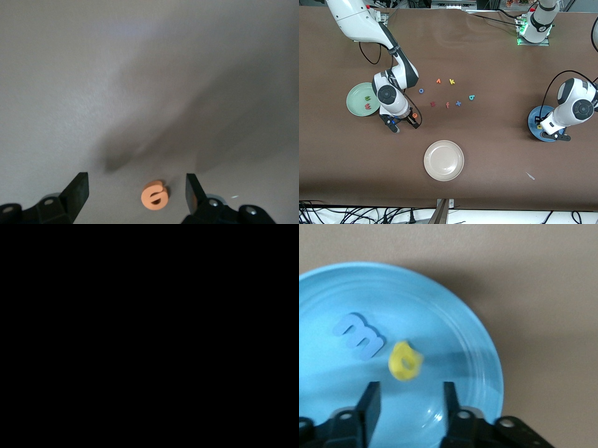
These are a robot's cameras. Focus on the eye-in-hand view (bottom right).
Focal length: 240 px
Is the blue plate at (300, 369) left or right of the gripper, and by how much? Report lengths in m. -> 0.089 m left
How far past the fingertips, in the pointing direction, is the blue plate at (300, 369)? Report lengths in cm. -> 2.5 cm
